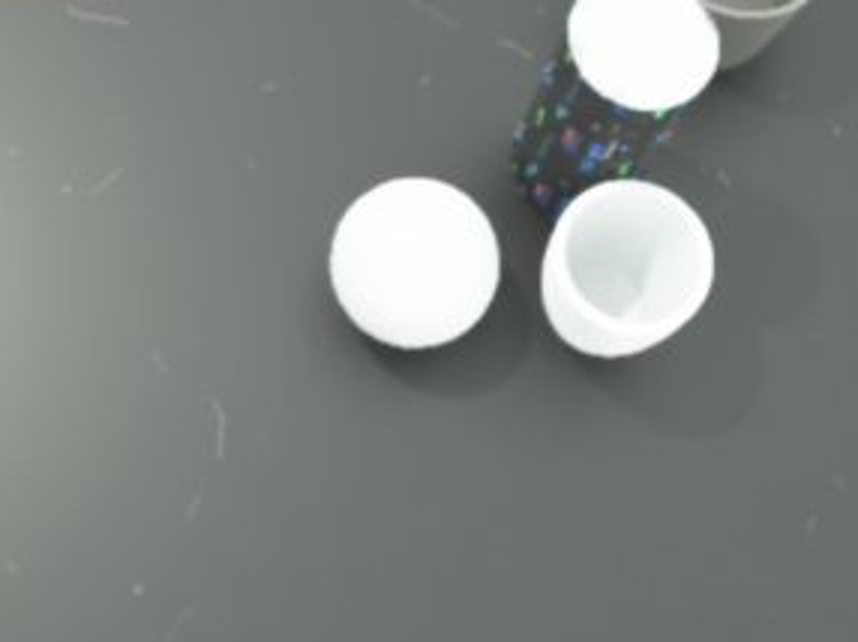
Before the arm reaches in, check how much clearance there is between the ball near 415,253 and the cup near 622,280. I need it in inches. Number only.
0.7

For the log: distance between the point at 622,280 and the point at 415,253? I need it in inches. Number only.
4.3

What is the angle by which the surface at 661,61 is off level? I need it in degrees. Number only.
0

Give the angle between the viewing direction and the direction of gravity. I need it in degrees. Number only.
18

